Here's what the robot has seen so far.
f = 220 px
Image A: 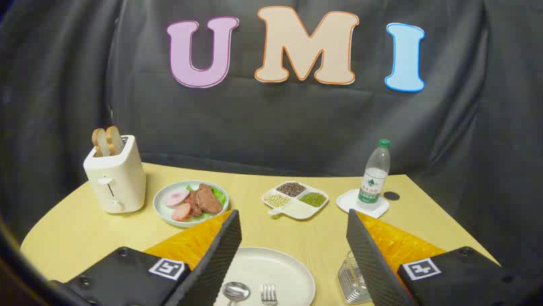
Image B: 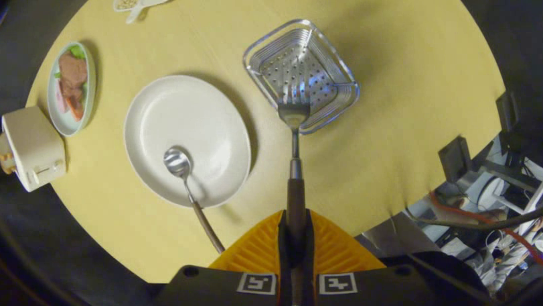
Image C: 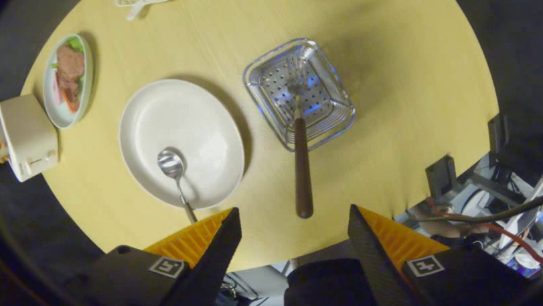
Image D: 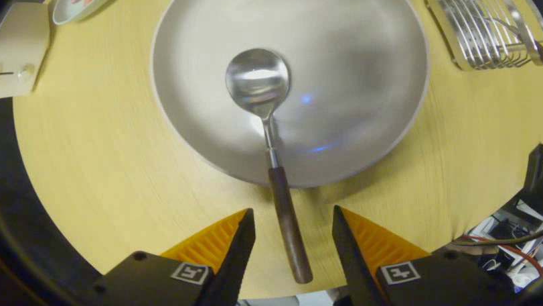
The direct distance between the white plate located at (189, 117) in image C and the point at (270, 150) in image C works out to 0.13 m.
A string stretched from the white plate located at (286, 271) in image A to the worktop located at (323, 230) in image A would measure 0.18 m.
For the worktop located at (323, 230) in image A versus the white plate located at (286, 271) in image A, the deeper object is the worktop.
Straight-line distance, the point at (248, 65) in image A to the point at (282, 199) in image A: 0.52 m.
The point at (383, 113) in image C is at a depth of 0.28 m.
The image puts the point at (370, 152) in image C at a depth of 0.29 m.
